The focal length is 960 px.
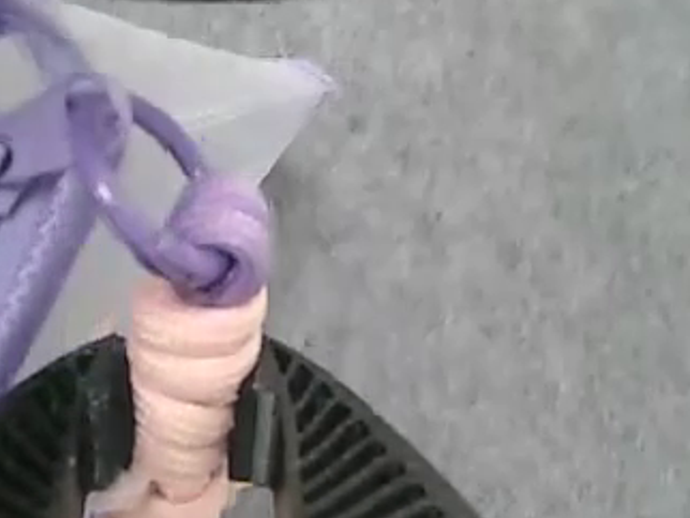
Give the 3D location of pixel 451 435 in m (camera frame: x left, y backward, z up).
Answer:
(-0.042, -0.394, -0.070)

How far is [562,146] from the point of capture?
1.452 ft

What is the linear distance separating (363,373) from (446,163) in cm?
9.7

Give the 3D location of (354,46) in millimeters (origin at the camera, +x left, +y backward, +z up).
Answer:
(-4, -390, 87)

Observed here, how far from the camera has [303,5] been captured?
379mm

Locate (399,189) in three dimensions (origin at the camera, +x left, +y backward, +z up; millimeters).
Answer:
(-22, -394, 28)

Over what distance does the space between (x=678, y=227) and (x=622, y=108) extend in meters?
0.06

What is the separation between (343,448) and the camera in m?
0.11

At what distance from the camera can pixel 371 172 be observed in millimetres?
388

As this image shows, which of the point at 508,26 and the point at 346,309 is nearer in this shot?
the point at 346,309

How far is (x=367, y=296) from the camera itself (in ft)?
1.25

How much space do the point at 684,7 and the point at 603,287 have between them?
0.16 meters

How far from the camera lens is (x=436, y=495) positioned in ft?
0.34

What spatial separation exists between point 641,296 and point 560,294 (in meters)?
0.05

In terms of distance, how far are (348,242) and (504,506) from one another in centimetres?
12.5

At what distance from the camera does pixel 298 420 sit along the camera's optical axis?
0.377 ft

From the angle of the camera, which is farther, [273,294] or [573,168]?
[573,168]

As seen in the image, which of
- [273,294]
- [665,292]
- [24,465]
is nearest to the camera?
[24,465]

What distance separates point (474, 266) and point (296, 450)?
12.08 inches

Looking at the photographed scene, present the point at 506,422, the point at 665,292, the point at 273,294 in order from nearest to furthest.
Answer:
1. the point at 273,294
2. the point at 506,422
3. the point at 665,292

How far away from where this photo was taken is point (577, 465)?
1.398ft

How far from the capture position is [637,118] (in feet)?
1.54
